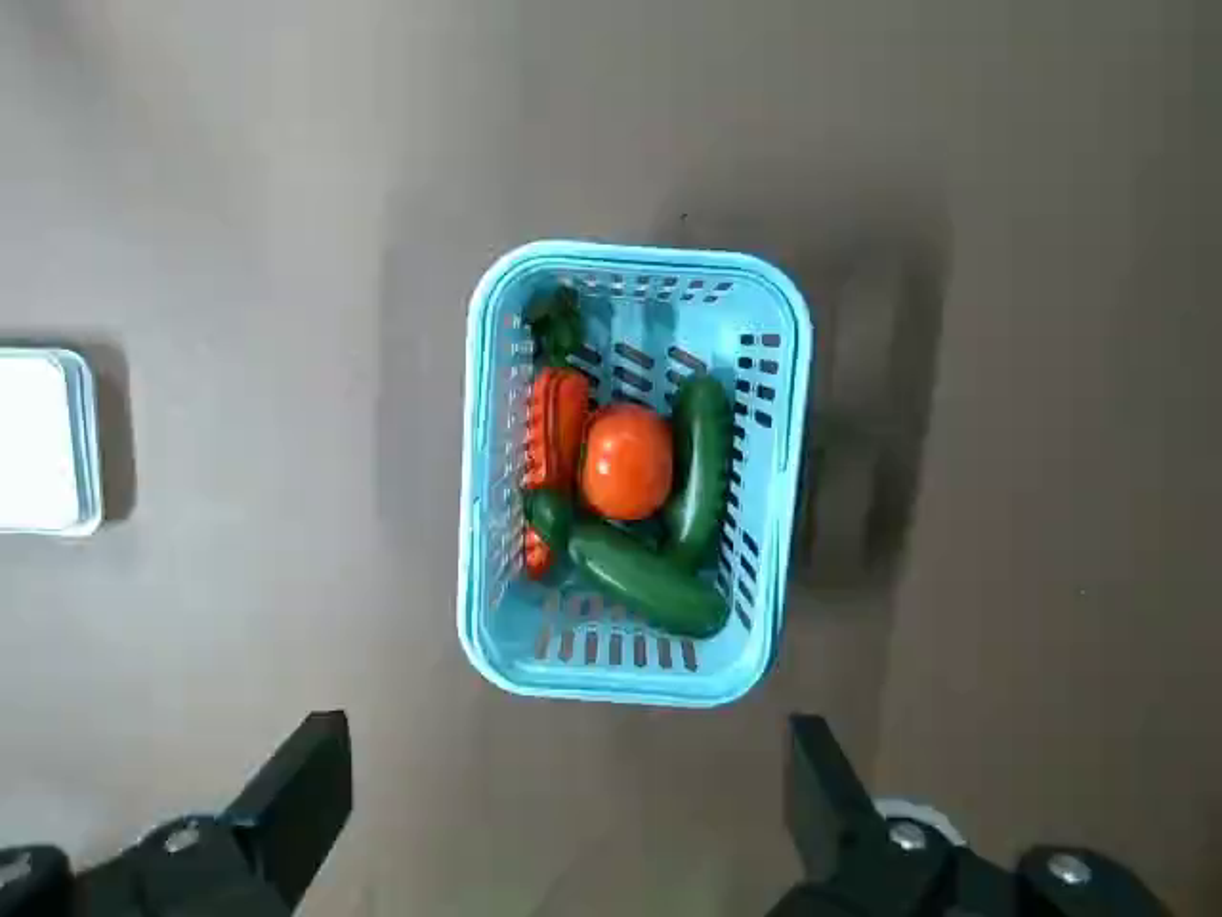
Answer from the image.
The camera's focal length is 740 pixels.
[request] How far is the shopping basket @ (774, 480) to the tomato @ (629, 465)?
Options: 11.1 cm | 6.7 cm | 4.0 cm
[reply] 11.1 cm
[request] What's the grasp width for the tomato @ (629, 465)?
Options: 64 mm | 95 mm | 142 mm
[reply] 64 mm
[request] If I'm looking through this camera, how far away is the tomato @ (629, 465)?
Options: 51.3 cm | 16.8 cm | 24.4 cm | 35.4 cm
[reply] 51.3 cm
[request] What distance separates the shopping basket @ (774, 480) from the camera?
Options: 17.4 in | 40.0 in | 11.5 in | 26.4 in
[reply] 17.4 in
